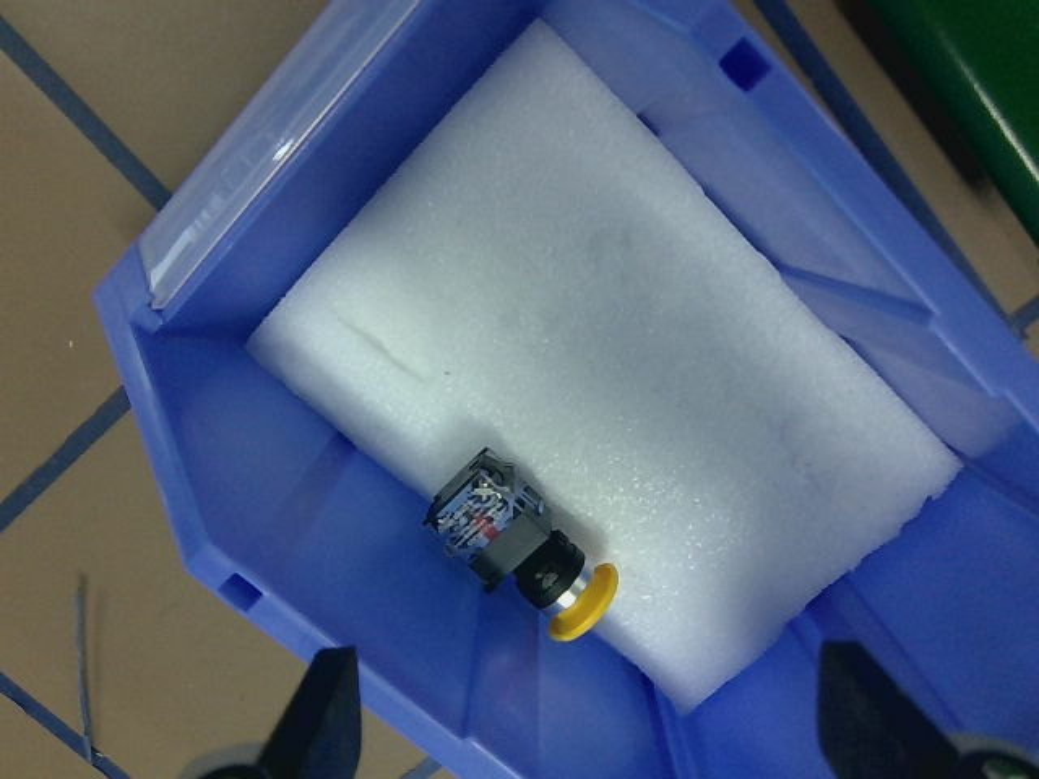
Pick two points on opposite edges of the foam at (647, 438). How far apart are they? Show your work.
Real span ≈ 25.4 cm
Opposite edges: (389, 180), (809, 600)
Apparent span = sqrt((809 - 389)^2 + (600 - 180)^2) = 594 px
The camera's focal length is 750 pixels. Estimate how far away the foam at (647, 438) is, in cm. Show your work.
Distance = focal length * real span / apparent span = 750 * 25.4 / 594 = 32.1 cm
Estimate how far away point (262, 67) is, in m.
0.296
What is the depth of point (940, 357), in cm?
21.2
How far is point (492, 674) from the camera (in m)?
0.267
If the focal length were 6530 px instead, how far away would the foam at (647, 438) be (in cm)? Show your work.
Distance = focal length * real span / apparent span = 6530 * 25.4 / 594 = 279.2 cm
